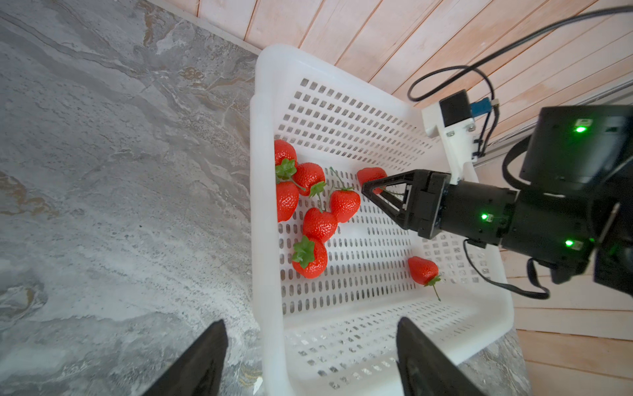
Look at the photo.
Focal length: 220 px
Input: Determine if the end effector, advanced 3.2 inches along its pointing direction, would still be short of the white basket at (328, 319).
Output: yes
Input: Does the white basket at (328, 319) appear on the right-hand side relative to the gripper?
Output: yes
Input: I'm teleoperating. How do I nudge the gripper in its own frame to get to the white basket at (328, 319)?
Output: right by 0.8 inches, then down by 5.6 inches, then forward by 4.3 inches
